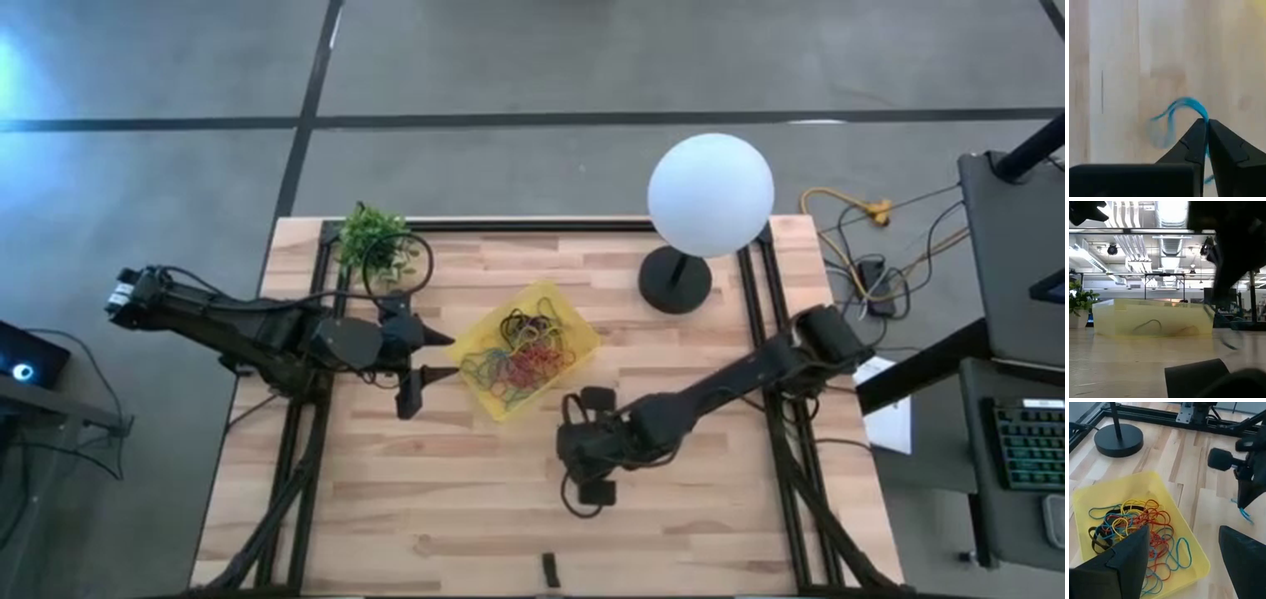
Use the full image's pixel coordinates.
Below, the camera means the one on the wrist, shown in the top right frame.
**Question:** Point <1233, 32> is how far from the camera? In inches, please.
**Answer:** 6.6 in

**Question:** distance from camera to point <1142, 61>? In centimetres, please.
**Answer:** 16.9 cm

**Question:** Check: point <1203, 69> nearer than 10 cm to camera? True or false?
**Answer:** false

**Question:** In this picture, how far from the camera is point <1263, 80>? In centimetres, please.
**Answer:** 16.2 cm

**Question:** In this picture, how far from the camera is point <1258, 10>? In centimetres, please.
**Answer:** 16.6 cm

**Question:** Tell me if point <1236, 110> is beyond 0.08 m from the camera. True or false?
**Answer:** true

